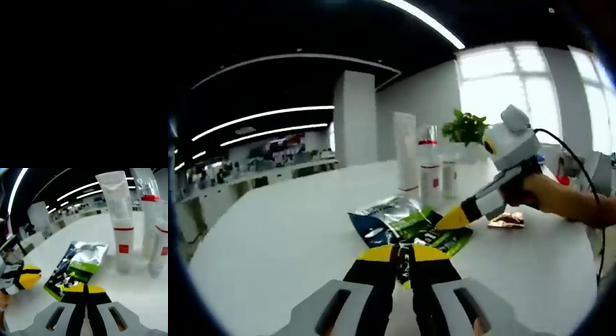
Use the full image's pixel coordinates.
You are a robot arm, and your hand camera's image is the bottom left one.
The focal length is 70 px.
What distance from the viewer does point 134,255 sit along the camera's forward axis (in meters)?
0.154

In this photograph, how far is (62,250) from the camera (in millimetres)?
288

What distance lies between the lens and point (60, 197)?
3.764 m

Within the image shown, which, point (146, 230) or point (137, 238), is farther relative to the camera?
point (137, 238)

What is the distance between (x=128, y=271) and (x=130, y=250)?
5.6 cm

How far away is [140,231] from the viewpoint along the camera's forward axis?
0.232 metres

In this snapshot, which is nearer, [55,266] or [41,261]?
[55,266]

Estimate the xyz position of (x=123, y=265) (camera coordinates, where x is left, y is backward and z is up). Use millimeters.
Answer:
(-68, -114, -23)

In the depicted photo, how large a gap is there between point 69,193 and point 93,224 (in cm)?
489.0

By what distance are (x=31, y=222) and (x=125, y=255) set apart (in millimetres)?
4981

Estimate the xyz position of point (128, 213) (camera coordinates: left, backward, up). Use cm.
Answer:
(-5.5, -7.2, 4.9)

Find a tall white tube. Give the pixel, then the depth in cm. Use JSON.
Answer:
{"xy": [121, 220], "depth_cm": 8.2}

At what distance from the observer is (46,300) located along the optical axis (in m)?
0.119

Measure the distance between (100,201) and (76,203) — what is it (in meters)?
1.623

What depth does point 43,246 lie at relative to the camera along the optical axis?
0.431 meters

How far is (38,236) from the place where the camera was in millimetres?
1696

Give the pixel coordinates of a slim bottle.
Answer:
(149, 220)

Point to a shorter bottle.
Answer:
[163,241]

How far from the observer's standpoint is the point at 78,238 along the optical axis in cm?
34.6

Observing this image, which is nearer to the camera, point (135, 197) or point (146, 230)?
point (146, 230)
